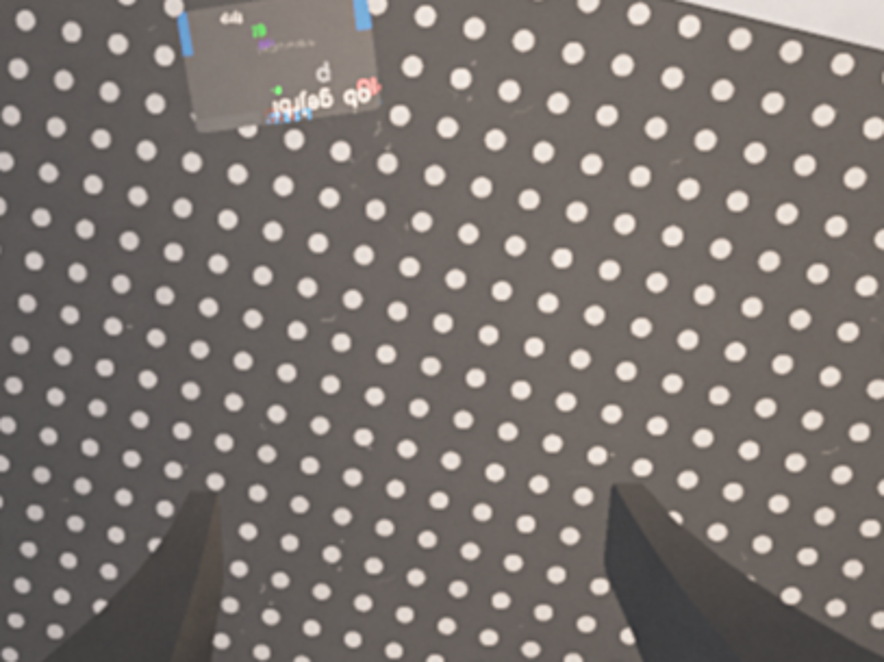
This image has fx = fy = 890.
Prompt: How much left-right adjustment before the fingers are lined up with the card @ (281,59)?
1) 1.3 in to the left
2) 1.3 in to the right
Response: 1) 1.3 in to the left

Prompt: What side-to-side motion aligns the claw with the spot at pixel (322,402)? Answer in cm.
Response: 1.5 cm to the left

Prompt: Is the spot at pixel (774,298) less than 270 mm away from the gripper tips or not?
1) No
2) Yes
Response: 1) No

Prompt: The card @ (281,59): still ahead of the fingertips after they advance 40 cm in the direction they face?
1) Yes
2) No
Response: 2) No

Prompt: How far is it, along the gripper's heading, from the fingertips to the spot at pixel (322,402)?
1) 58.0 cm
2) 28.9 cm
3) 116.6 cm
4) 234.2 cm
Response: 2) 28.9 cm

